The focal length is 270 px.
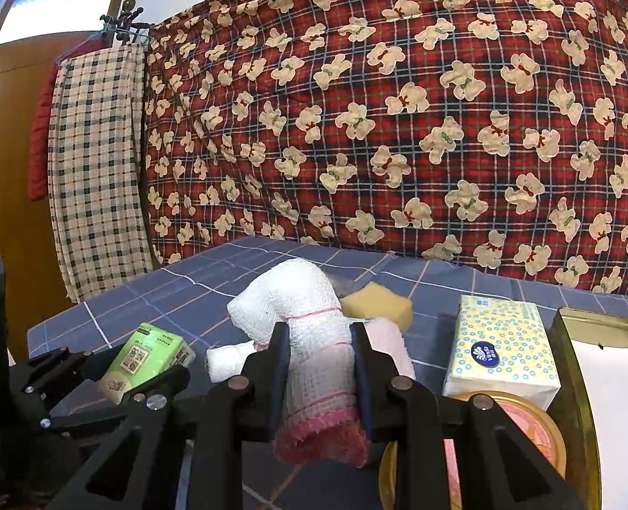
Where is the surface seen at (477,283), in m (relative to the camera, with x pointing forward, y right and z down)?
(0.379, 0.262, 0.045)

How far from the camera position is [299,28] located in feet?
1.444

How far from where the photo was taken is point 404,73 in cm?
36.6

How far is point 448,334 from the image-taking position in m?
0.271

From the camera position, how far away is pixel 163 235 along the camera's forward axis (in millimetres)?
851

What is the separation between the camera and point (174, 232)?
0.842 meters

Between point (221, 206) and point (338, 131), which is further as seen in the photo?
point (221, 206)

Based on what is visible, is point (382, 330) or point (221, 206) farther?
point (221, 206)

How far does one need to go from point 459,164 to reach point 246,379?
44.1 centimetres

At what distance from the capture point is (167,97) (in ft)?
2.332

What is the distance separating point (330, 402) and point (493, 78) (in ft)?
1.583

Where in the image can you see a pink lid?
(531, 425)

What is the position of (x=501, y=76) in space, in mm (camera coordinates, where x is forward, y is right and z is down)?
(285, 295, -286)

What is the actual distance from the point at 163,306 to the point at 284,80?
0.477 meters

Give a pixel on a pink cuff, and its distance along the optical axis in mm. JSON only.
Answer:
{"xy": [389, 345], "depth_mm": 176}

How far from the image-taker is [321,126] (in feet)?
1.556

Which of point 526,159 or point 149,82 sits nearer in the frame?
point 526,159

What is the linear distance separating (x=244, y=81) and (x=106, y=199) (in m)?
0.641

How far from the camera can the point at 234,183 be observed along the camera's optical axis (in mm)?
678
